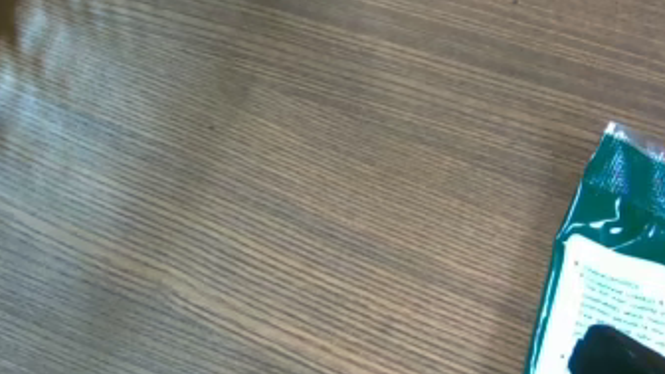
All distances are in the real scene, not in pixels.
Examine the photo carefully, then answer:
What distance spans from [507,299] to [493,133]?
0.066 meters

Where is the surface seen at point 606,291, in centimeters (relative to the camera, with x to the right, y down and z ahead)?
(9.9, 3.8, 25.5)

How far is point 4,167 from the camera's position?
257 mm

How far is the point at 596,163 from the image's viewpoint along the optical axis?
0.263 m

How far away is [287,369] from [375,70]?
127 millimetres

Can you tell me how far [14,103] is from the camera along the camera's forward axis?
0.261m

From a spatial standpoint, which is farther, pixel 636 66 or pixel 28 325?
pixel 636 66

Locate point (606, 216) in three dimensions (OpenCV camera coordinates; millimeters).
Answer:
(102, 11, 261)

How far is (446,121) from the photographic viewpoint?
0.274m

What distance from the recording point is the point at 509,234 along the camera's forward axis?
0.879 ft

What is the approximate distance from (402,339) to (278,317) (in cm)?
4.8

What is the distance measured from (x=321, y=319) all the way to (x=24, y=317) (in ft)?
0.390

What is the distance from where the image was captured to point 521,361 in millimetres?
260

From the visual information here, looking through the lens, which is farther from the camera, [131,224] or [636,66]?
[636,66]

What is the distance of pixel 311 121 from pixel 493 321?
10.5 centimetres

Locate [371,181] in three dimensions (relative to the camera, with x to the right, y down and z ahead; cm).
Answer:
(1.5, -0.3, 26.7)

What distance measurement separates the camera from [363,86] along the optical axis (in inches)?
10.78

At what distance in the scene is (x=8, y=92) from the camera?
26.2 centimetres

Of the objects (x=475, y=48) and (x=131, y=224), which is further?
(x=475, y=48)

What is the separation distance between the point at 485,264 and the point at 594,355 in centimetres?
17.4

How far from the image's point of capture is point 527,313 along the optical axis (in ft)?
0.864
